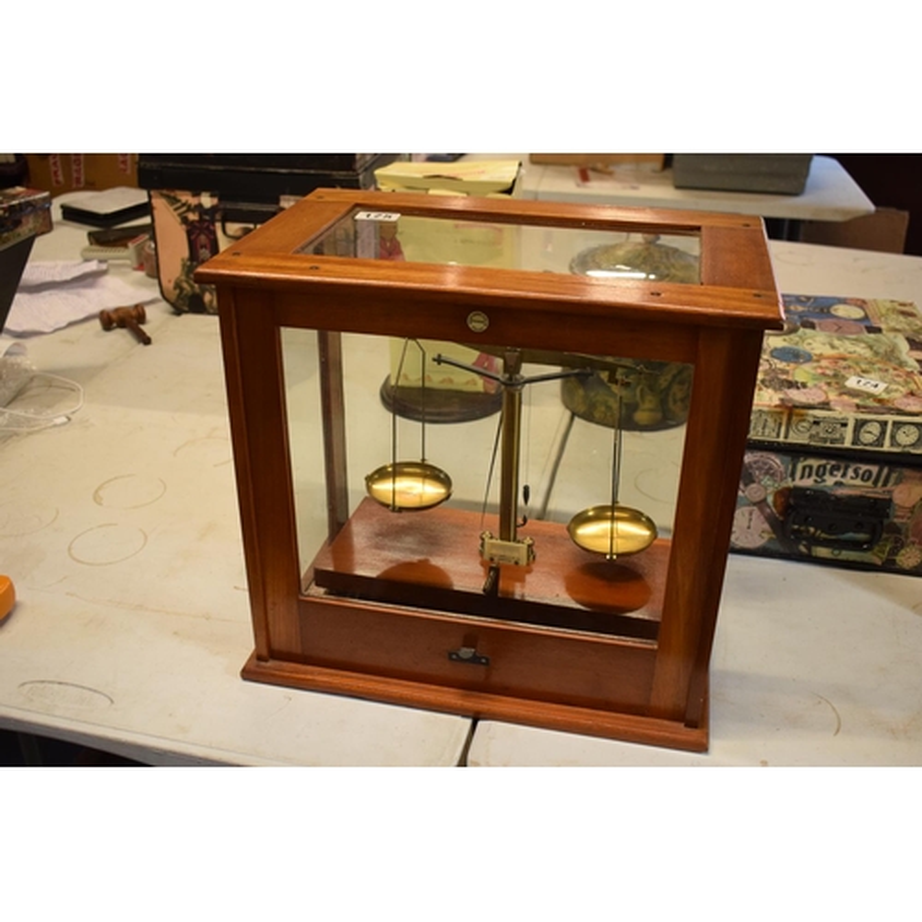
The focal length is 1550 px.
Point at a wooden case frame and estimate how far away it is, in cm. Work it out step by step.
Pixel: (555, 323)
Edges: (284, 212), (705, 749)
Size in pixels = sqrt((705 - 284)^2 + (749 - 212)^2) = 682 px
Actual size: about 54.8 cm
Depth = focal length * actual size / size in pixels = 1550 * 54.8 / 682 = 124.5 cm
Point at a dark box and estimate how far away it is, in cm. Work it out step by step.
Pixel: (231, 203)
Edges: (155, 238), (395, 153)
Size in pixels = sqrt((395 - 155)^2 + (238 - 153)^2) = 255 px
Actual size: about 31.6 cm
Depth = focal length * actual size / size in pixels = 1550 * 31.6 / 255 = 192.1 cm
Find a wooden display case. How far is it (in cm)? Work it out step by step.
Pixel: (456, 539)
Edges: (367, 196), (622, 738)
Size in pixels = sqrt((622 - 367)^2 + (738 - 196)^2) = 599 px
Actual size: about 50.2 cm
Depth = focal length * actual size / size in pixels = 1550 * 50.2 / 599 = 129.9 cm
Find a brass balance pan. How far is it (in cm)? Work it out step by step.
Pixel: (613, 530)
Edges: (567, 528), (655, 531)
Size in pixels = sqrt((655 - 567)^2 + (531 - 528)^2) = 88 px
Actual size: about 7.8 cm
Depth = focal length * actual size / size in pixels = 1550 * 7.8 / 88 = 137.4 cm
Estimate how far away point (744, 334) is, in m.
1.140
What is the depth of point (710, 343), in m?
1.148
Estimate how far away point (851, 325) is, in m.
1.610
